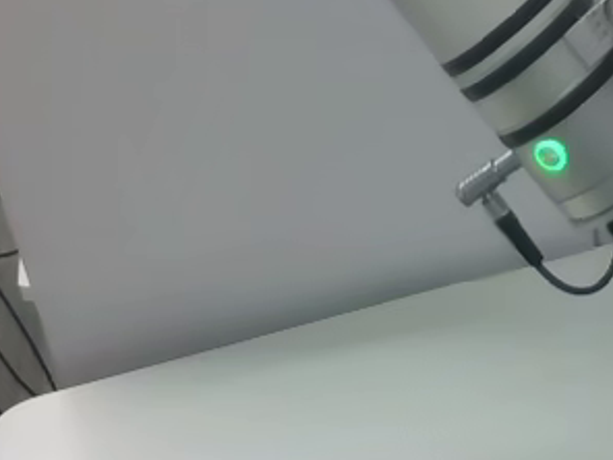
The spot at (x=452, y=274) is at a depth of 89.3 cm.
From the lens, the spot at (x=162, y=270) is about 87.4 cm away.
Of the spot at (x=404, y=73) and the spot at (x=522, y=446), the one in front from the camera's view is the spot at (x=522, y=446).
The picture puts the spot at (x=226, y=276) at a depth of 87.9 cm.
In camera coordinates, the spot at (x=117, y=388) has a depth of 84.0 cm.
As the crow flies, the spot at (x=311, y=454) to the spot at (x=404, y=73) is 27.9 cm.
The spot at (x=311, y=454) has a depth from the camera of 69.1 cm.
